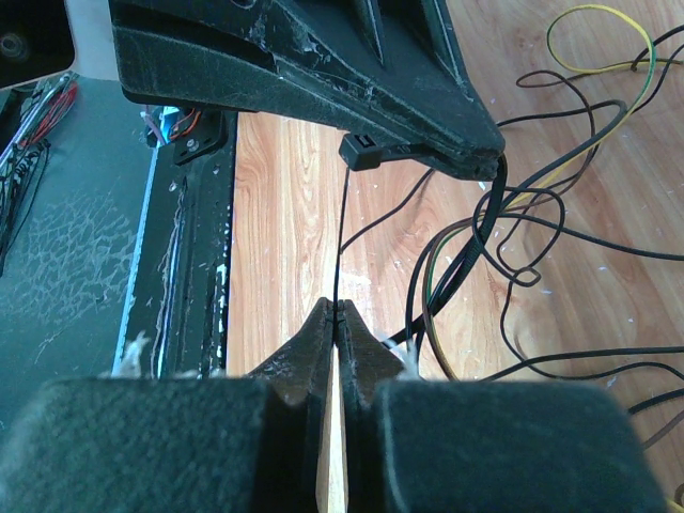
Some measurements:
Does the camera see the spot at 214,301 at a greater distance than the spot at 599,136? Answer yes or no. Yes.
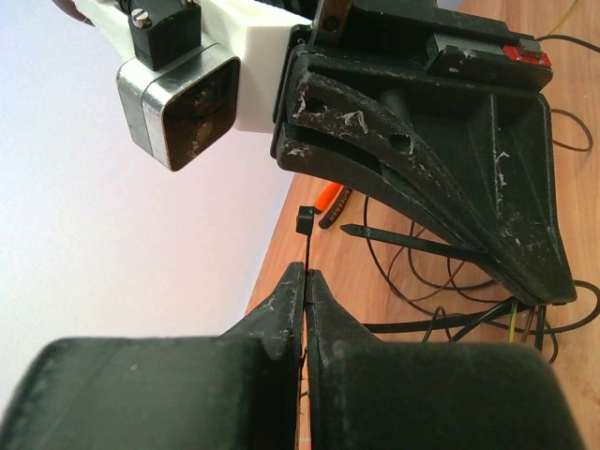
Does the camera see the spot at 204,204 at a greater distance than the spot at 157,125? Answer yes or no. Yes.
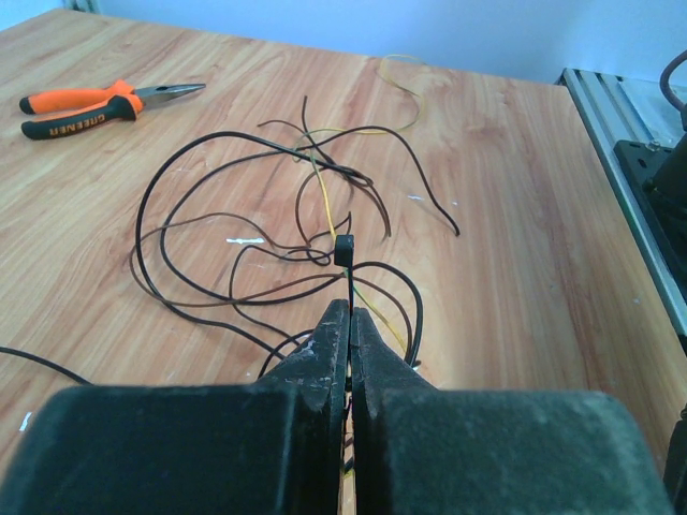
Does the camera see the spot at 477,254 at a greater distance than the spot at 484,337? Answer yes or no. Yes.
